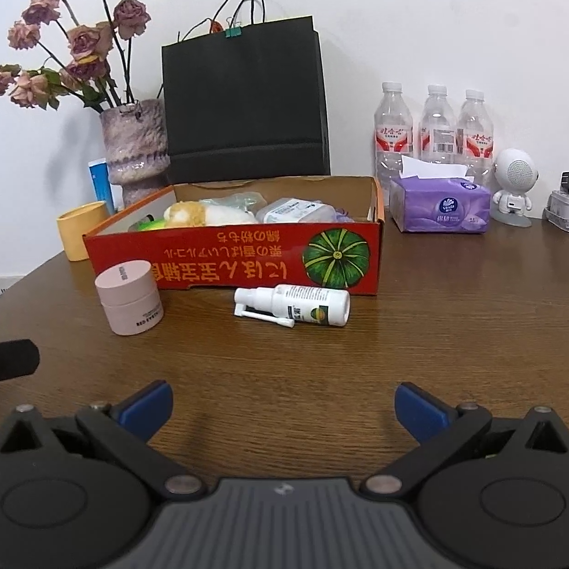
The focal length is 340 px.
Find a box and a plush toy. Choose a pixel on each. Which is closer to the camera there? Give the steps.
Box: pixel (329, 255), depth ~ 29.6 cm
Plush toy: pixel (193, 213), depth ~ 38.2 cm
Comparison: 29.6 < 38.2
Closer to the camera: box
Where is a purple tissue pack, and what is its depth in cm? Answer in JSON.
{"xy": [446, 205], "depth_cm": 42.2}
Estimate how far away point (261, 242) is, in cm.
30.3
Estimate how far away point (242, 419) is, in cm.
19.9
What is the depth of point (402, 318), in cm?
27.7
